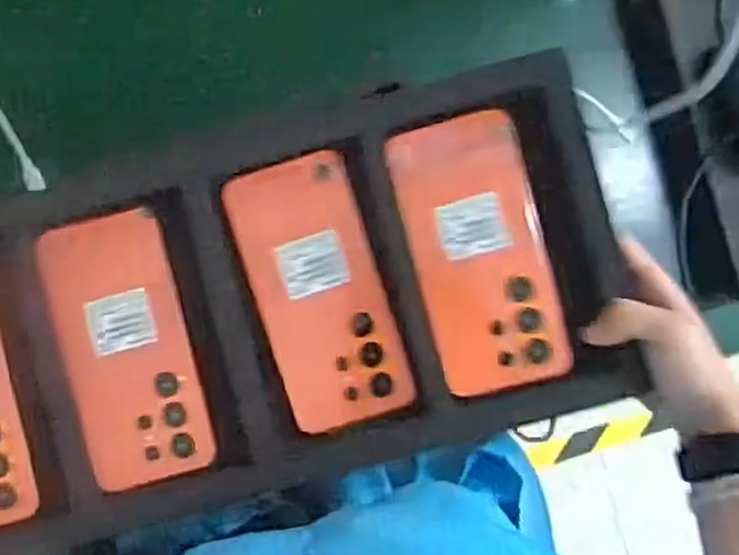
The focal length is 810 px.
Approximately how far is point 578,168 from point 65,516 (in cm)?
38.8

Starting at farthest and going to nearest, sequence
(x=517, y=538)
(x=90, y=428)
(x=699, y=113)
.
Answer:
1. (x=699, y=113)
2. (x=90, y=428)
3. (x=517, y=538)

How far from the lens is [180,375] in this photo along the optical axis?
50.9cm

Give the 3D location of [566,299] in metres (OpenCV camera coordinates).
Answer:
(0.122, 0.014, 0.511)

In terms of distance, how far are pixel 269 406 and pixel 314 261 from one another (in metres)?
0.098

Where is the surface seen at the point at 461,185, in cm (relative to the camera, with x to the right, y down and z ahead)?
(5.8, -5.8, 51.9)

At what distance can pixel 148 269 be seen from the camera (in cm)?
50.8

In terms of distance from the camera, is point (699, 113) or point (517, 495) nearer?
point (517, 495)

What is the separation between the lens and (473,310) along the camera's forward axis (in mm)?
518

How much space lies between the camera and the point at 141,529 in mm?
499

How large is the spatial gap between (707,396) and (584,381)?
0.071 metres

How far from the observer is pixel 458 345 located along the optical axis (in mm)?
517

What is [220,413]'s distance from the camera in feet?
1.678

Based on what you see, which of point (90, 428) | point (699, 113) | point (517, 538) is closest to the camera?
point (517, 538)

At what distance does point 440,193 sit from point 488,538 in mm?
219

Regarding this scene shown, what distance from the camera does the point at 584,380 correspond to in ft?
1.683

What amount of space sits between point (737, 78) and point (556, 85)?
10.68 inches

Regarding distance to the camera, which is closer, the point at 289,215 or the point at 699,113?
the point at 289,215

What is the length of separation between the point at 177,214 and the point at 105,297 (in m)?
0.070

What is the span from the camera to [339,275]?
51.6 cm

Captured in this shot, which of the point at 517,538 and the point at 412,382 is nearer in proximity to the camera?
the point at 517,538

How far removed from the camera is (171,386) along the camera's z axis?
0.507 metres

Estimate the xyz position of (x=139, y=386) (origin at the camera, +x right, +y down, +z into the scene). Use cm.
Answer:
(-14.7, 6.9, 50.4)
